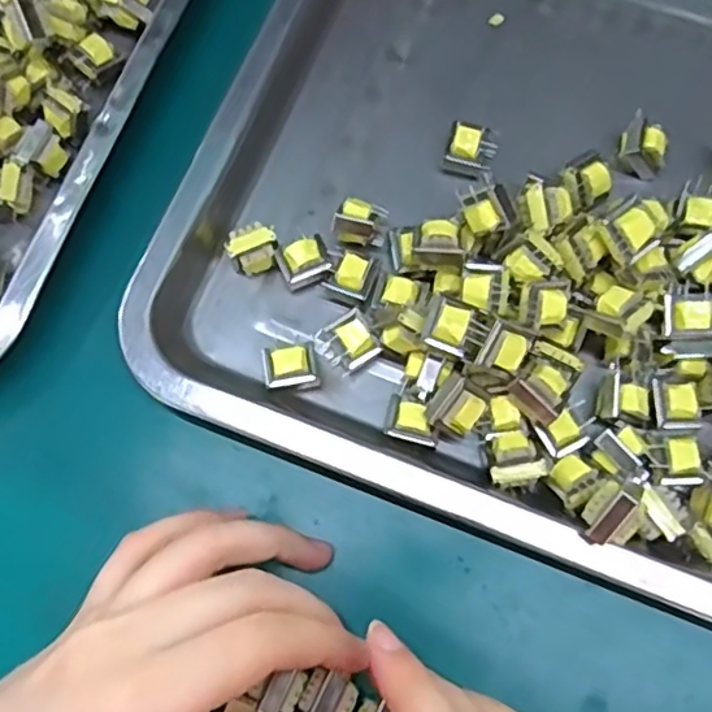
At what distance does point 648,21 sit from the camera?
1.078 feet

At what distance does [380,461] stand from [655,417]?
103 mm

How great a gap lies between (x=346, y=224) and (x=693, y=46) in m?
0.18

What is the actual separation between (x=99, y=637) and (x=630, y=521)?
0.17m

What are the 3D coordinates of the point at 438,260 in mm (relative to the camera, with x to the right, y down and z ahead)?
(31, -36, 277)

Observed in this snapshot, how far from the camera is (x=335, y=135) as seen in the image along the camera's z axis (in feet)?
1.02

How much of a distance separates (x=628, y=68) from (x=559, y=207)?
101mm

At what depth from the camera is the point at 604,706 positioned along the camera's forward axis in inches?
9.81

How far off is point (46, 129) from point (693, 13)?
11.32 inches

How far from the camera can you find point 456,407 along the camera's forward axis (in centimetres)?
25.6

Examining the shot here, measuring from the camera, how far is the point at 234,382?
0.28m

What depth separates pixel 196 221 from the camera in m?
0.29

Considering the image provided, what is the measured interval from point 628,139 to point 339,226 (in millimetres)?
123

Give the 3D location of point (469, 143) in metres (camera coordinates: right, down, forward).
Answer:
(0.047, -0.087, 0.300)

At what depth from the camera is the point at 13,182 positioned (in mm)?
298

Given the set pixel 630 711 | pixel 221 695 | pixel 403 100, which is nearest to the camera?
pixel 221 695

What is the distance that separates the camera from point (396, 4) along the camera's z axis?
33.2 cm

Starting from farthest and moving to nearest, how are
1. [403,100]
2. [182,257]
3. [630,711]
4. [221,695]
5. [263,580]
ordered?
[403,100]
[182,257]
[630,711]
[263,580]
[221,695]

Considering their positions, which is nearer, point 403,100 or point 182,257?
point 182,257

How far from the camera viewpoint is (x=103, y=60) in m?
0.32

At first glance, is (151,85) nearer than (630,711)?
No

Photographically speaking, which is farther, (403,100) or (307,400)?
(403,100)

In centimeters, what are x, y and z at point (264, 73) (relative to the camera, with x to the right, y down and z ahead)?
(-3.9, -12.0, 30.9)
